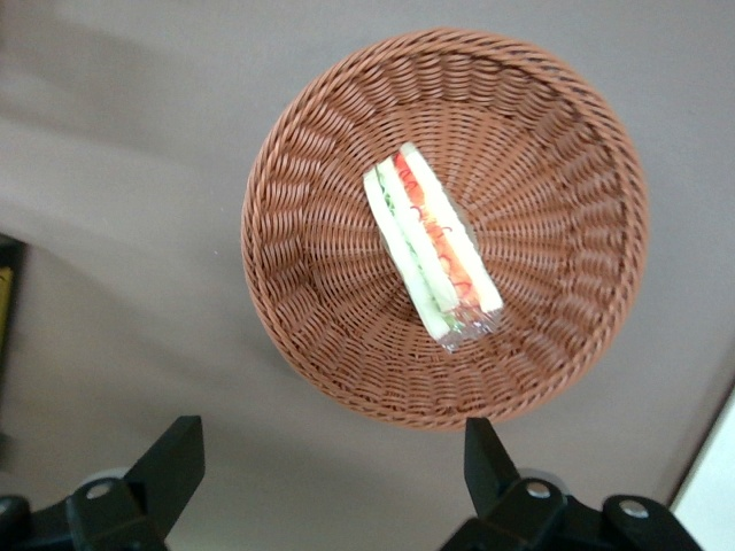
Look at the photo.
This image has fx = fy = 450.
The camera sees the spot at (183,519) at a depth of 18 in.
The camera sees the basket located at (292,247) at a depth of 15 in.
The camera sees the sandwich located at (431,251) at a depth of 11 in.
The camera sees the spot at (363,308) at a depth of 15 in.
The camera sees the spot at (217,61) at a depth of 14 in.
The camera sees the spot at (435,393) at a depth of 15 in.
